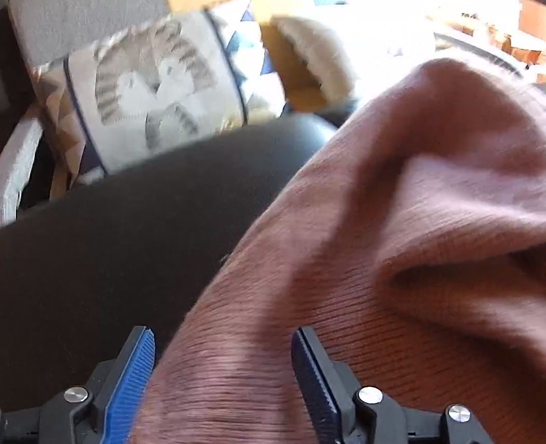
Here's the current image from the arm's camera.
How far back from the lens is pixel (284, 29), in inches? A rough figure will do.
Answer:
Around 28 inches.
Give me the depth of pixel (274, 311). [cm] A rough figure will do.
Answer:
Pixel (274, 311) sits about 14 centimetres away.
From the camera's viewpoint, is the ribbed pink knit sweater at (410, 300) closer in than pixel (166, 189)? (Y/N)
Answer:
Y.
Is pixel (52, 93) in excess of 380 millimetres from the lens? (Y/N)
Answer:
Y.
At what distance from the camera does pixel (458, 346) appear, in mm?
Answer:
113 millimetres from the camera.
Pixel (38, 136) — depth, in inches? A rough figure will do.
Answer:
Somewhere near 21 inches.
